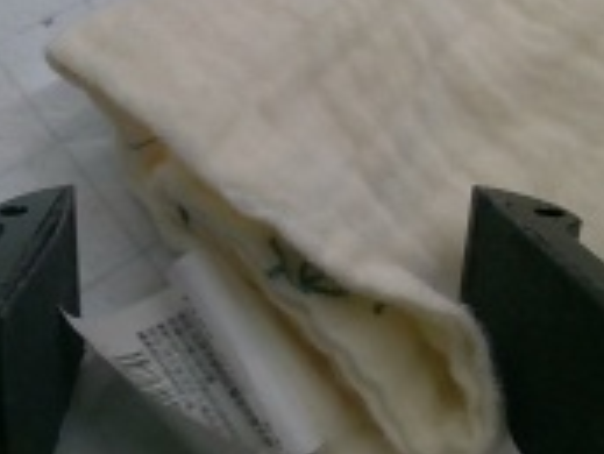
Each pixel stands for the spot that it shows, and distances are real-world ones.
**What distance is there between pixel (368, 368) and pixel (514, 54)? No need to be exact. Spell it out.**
five centimetres

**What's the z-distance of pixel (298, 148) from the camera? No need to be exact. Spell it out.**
nine centimetres

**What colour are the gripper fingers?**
Dark grey or black

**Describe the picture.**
A folded piece of pale fabric with dark green markings inside its fold and a printed white label lies on a light surface, between two dark gripper fingers.

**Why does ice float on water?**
Ice is less dense than liquid water because water expands as it freezes.

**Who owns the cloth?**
I can't tell from the photo who owns it.

